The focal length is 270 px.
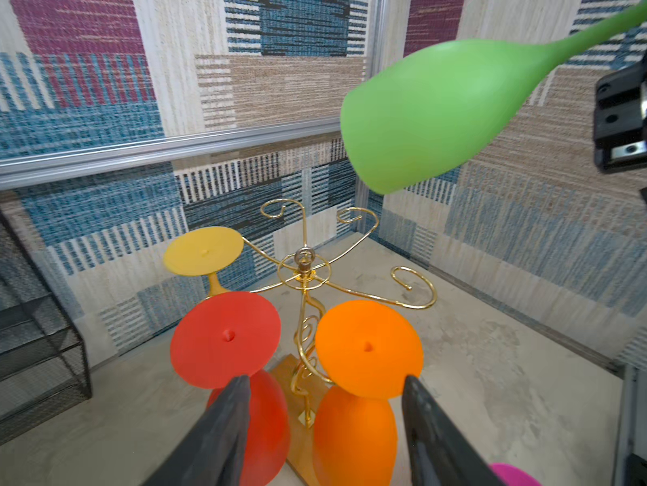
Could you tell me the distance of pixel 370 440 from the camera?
22.5cm

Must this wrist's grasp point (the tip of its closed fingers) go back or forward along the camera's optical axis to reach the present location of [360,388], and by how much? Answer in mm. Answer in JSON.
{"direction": "forward", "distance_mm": 75}

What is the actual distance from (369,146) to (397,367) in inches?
5.57

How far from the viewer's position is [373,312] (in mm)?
220

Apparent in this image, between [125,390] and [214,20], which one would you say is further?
[125,390]

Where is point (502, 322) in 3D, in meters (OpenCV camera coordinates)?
(0.430, 0.179, 0.661)

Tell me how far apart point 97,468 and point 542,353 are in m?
0.839

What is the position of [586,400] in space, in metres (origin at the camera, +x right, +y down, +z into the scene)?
(0.494, 0.274, 0.519)

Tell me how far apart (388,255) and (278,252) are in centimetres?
34.7

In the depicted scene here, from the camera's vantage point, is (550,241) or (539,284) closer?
(550,241)

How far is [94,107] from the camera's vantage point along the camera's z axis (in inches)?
15.93

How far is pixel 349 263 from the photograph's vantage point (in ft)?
2.720

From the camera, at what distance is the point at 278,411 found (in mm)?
253

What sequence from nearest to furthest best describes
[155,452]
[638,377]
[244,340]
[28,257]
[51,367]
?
1. [244,340]
2. [28,257]
3. [155,452]
4. [51,367]
5. [638,377]

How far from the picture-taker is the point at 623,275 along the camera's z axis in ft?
1.753

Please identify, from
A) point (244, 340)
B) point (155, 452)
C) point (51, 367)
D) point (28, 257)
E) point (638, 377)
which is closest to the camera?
point (244, 340)

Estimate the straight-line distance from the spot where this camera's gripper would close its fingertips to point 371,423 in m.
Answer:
0.162

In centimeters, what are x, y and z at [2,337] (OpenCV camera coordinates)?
(-50.4, 13.8, 42.7)

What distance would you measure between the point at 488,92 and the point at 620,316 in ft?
2.264

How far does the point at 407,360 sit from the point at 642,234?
0.614 m

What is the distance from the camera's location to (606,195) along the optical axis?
0.510 meters

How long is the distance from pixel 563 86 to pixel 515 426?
0.579m

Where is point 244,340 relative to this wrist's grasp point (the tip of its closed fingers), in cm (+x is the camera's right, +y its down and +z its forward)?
(-5.5, 1.7, 10.1)

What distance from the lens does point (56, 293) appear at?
0.475m

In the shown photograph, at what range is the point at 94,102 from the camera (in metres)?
0.402

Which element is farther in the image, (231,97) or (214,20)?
(231,97)

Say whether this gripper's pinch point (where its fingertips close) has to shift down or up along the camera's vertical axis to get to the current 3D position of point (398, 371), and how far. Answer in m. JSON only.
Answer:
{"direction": "down", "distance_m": 0.030}
